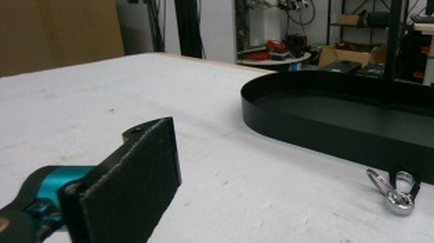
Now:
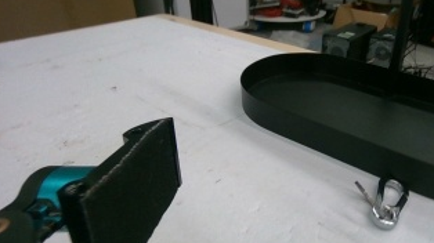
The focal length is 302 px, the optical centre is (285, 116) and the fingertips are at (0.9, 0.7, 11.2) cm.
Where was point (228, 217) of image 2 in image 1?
[240, 214]
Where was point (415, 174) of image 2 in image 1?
[424, 166]
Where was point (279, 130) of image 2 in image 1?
[283, 137]
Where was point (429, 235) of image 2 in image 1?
out of view
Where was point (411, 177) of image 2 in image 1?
[420, 169]
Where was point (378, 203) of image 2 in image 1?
[393, 189]
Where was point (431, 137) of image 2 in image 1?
[433, 137]
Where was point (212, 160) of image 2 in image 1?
[217, 166]
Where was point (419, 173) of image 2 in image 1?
[428, 164]
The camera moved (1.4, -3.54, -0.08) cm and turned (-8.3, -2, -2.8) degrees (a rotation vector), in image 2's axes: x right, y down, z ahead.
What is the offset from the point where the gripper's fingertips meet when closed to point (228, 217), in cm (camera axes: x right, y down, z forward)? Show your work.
Match in image 1: (240, 214)
Lens distortion: small
With the camera's turn undone = (240, 214) rotated by (8.3, 2, 2.8) degrees = (249, 165)
Disparity in y = 165 - 217 = -52 px
Pixels from centre = 165 - 116 = 49 px
Depth = (focal length × move down - pixels from centre × move ahead) / disparity = (302 × (-3.54) - 49 × (-0.08)) / (-52) = (-1069.08 - (-3.92)) / (-52) = -1065.16 / (-52) = 20.5 cm
Right of the camera = (x - centre x) × depth / focal length = (228 - 285) × 20.5 / 302 = -3.9 cm
Down from the camera = (y - centre y) × depth / focal length = (217 - 116) × 20.5 / 302 = 6.9 cm
From the fingertips = (right, down, depth) - fingertips = (-3.9, 6.9, 20.5) - (0.9, 0.7, 11.2) = (-4.8, 6.2, 9.3) cm
Is that point where the fingertips would close? no
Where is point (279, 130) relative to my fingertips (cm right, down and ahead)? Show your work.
Match in image 1: (283, 137)
Lens distortion: small
With the camera's turn undone = (283, 137) rotated by (8.3, 2, 2.8) degrees = (294, 93)
Disparity in y = 93 - 130 = -37 px
Pixels from centre = 93 - 116 = -23 px
Depth = (focal length × move down - pixels from centre × move ahead) / disparity = (302 × (-3.54) - (-23) × (-0.08)) / (-37) = (-1069.08 - 1.84) / (-37) = -1070.92 / (-37) = 28.9 cm
Right of the camera = (x - centre x) × depth / focal length = (279 - 285) × 28.9 / 302 = -0.6 cm
Down from the camera = (y - centre y) × depth / focal length = (130 - 116) × 28.9 / 302 = 1.3 cm
From the fingertips = (right, down, depth) - fingertips = (-0.6, 1.3, 28.9) - (0.9, 0.7, 11.2) = (-1.5, 0.6, 17.7) cm
Is that point where the fingertips would close? no
